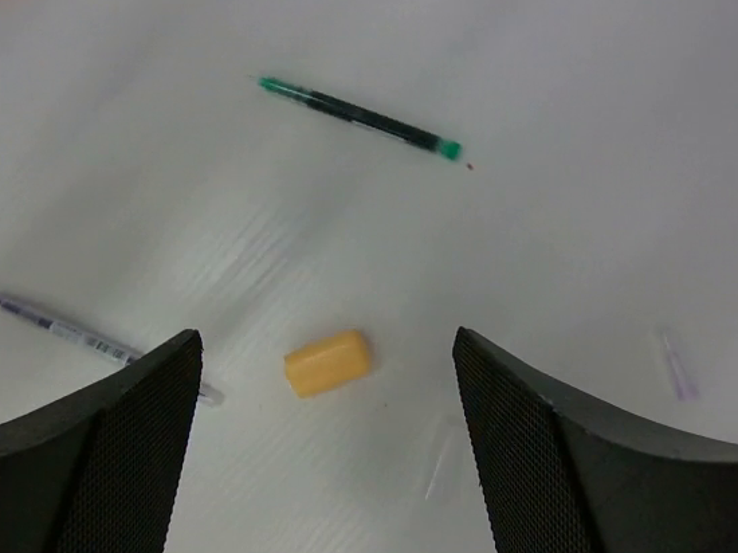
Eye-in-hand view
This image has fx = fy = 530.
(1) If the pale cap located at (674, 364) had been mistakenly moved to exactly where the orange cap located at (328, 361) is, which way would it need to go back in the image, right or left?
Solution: Right.
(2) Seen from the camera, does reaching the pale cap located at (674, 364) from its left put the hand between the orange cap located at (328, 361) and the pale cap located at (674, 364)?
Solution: Yes.
